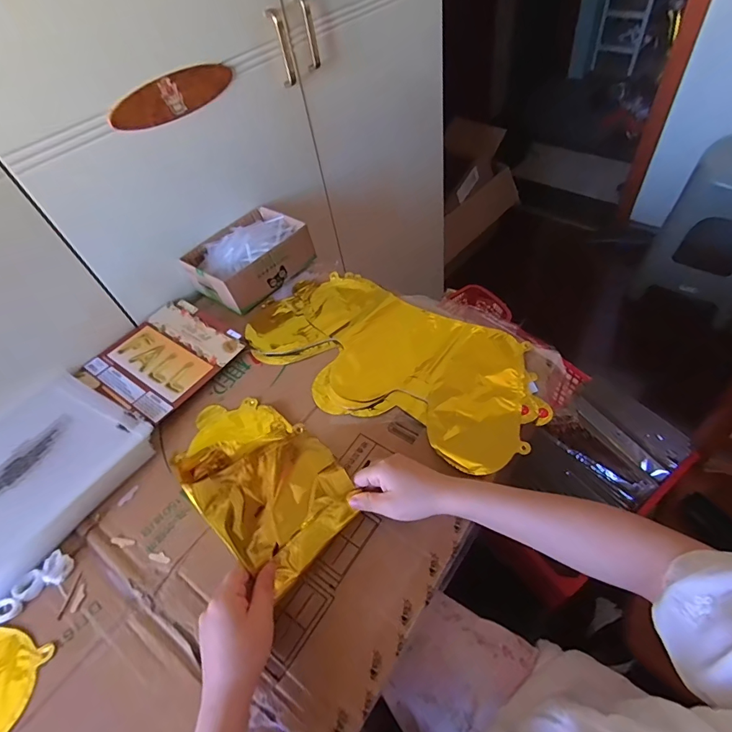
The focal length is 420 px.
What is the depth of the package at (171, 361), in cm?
63.5
